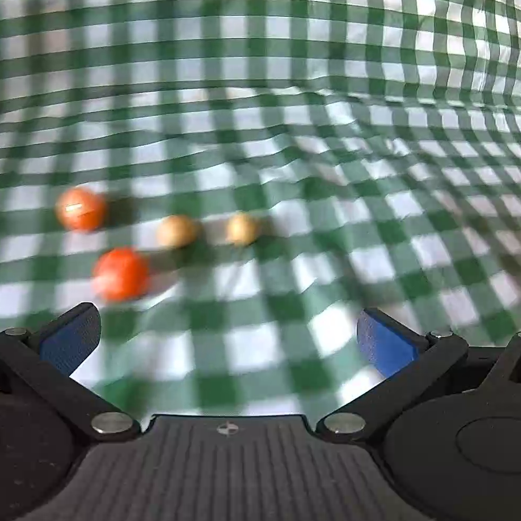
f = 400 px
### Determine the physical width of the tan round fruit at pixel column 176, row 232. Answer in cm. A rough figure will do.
3 centimeters.

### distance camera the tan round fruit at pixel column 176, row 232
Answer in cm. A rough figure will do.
30 centimeters.

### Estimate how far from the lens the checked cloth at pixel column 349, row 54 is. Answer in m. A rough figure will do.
0.52 meters.

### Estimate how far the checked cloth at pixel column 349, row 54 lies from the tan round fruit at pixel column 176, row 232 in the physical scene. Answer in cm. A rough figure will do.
39 centimeters.

